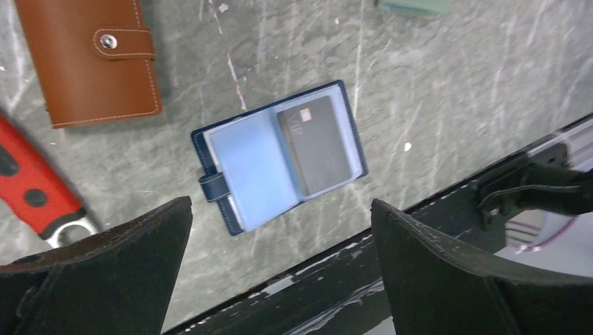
What is the depth value of the point at (x=482, y=296)? A rough figure will do.
That's 0.06 m.
Which of the point at (x=242, y=7) and the point at (x=386, y=116) is at the greater distance from the camera?
The point at (x=386, y=116) is more distant.
What depth does the camera see the point at (x=465, y=54) at? A rough figure will do.
Its depth is about 0.38 m.
